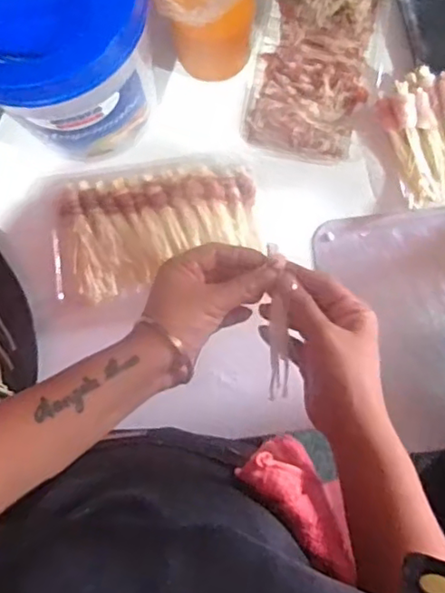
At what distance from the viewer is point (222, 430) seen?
59.7 centimetres

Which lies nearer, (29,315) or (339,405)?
(339,405)

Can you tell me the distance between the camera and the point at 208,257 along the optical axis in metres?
0.46

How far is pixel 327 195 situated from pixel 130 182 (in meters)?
0.20

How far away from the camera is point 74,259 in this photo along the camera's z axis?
589mm

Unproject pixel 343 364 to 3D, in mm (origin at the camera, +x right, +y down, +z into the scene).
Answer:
(81, 43, 411)

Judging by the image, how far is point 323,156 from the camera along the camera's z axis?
59.7cm

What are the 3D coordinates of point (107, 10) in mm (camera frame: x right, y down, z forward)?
(-82, -205, 399)

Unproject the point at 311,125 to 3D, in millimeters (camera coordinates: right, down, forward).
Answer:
(88, -171, 573)

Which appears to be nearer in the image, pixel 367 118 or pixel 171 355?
pixel 171 355

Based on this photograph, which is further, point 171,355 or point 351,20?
point 351,20

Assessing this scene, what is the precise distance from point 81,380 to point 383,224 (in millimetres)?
354

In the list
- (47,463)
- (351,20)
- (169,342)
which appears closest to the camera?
(47,463)

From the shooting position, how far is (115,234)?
589mm

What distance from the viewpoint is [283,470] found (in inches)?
15.99

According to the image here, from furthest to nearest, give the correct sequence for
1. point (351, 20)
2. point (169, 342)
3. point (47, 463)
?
point (351, 20) > point (169, 342) > point (47, 463)

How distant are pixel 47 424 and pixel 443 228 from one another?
1.381 feet

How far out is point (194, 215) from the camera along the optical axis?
583 millimetres

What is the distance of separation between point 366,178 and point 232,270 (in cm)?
22.3

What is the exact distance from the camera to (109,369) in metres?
0.40

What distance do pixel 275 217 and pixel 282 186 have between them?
3.2 cm

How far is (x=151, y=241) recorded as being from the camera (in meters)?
0.59

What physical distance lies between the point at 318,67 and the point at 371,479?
0.41 m
